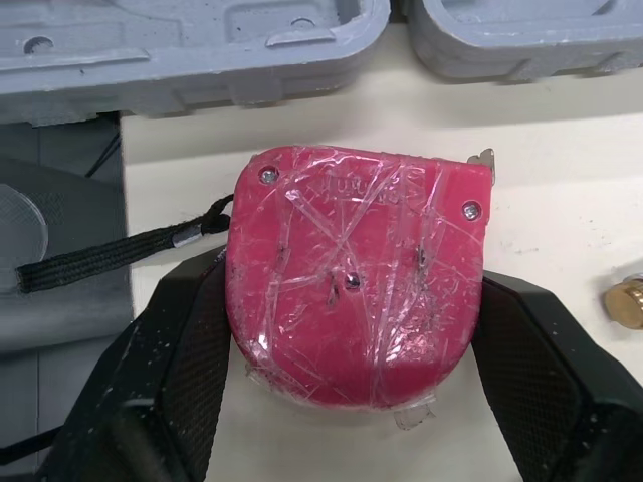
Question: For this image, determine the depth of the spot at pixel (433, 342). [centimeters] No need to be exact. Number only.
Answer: 8

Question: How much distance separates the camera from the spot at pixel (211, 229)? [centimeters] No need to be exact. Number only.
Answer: 10

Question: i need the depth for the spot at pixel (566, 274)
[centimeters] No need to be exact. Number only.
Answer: 11

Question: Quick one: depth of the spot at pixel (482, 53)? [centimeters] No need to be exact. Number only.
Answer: 9

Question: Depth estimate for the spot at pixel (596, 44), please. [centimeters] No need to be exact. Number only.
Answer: 9

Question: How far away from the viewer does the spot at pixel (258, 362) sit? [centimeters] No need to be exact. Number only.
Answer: 8

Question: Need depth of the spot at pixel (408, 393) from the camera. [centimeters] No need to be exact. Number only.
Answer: 8

